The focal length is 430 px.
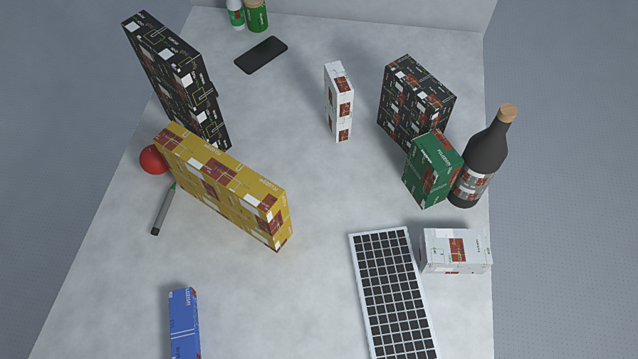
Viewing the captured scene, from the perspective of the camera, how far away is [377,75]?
1.188 m

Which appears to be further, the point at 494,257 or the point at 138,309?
the point at 494,257

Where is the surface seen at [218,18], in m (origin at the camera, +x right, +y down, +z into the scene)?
(-0.304, -0.491, 1.320)

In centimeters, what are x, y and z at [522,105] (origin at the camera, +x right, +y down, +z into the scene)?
(96.4, -35.0, 205.8)

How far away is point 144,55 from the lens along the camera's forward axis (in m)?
0.891

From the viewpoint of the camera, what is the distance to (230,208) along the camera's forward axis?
2.908 feet

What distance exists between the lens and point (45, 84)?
2186mm

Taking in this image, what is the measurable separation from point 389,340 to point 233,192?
0.404 metres

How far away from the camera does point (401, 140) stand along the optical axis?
1046 millimetres

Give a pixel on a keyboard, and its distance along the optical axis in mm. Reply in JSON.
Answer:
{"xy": [392, 295], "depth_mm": 869}

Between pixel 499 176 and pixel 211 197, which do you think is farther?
pixel 499 176

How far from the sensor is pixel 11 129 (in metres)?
2.046

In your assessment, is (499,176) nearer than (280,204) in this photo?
No

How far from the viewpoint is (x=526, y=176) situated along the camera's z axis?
186.2 cm

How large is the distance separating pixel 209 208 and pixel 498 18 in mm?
2073

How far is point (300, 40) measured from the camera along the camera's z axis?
4.149 ft

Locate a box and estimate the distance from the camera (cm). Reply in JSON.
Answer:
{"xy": [177, 78], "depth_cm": 83.0}

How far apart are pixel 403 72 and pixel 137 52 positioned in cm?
56.3

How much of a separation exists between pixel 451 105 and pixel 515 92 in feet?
4.590
